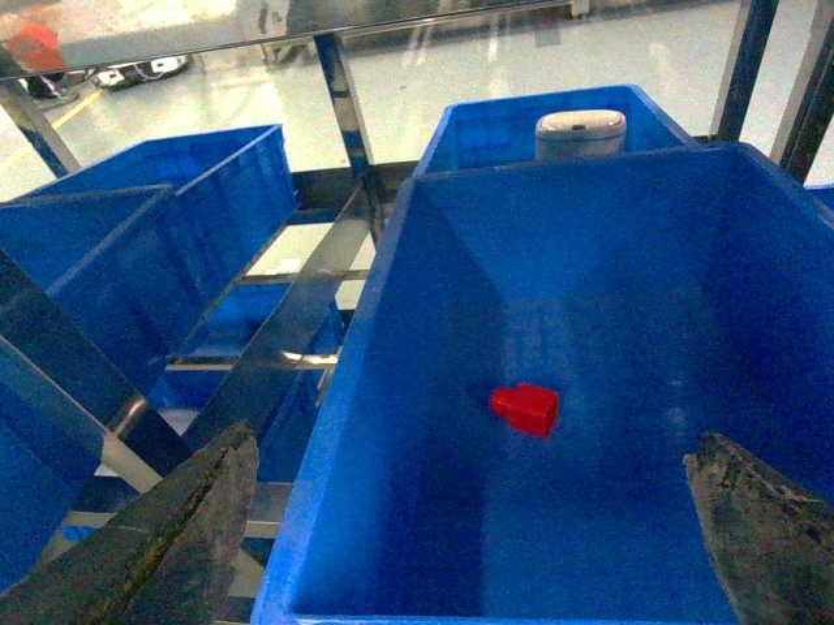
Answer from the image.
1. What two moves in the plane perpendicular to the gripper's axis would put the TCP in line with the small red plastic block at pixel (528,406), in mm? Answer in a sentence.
In the gripper's frame, pointing the fingers straight at the small red plastic block at pixel (528,406) calls for a shift of 79 mm right and 227 mm down.
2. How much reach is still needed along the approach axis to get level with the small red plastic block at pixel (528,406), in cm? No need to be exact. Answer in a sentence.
Ignoring sideways offset, the small red plastic block at pixel (528,406) is ahead of the fingertips along the gripper's axis by 29 cm.
